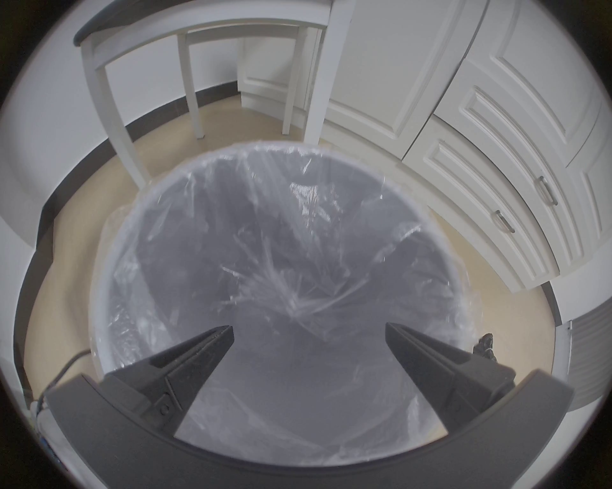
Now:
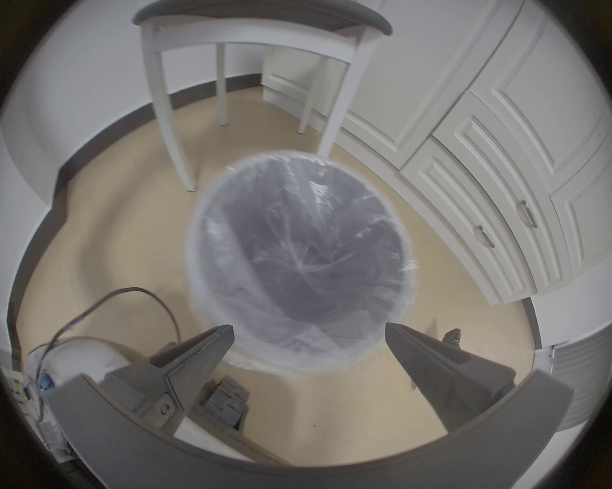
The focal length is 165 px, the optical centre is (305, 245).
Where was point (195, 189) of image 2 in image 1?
hidden
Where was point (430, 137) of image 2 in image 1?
[432, 116]
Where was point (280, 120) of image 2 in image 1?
[262, 125]
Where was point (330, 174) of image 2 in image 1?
[319, 168]
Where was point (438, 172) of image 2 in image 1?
[446, 155]
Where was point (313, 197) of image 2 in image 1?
[297, 208]
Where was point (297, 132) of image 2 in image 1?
[281, 134]
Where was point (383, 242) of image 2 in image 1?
[417, 266]
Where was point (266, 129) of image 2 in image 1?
[247, 135]
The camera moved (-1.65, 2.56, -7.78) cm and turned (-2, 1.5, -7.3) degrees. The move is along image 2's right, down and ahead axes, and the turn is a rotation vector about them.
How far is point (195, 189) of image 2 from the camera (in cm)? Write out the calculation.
Match in image 1: hidden, so can't triangulate
Estimated depth: about 40.0 cm
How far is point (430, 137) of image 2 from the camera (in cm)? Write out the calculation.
Match in image 1: (432, 116)
Lens distortion: too large to triangulate
Estimated depth: about 37.8 cm
